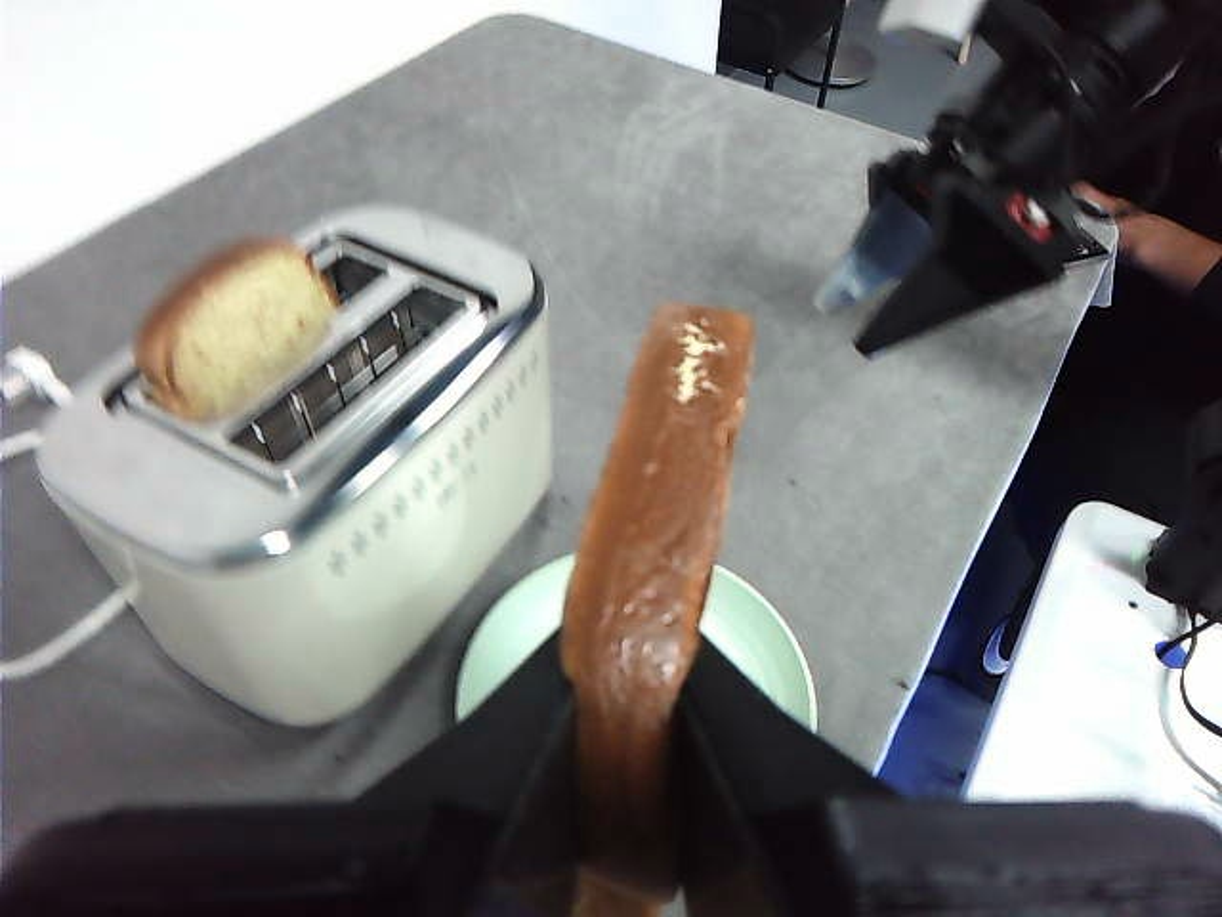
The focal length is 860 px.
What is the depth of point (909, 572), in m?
0.575
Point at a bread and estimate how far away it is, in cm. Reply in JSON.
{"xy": [243, 319], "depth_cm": 41.8}
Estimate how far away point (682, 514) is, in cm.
10.3
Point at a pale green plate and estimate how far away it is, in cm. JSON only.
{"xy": [739, 621], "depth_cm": 52.2}
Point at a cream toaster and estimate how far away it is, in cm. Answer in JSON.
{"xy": [291, 543], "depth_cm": 36.4}
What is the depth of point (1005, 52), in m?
0.409
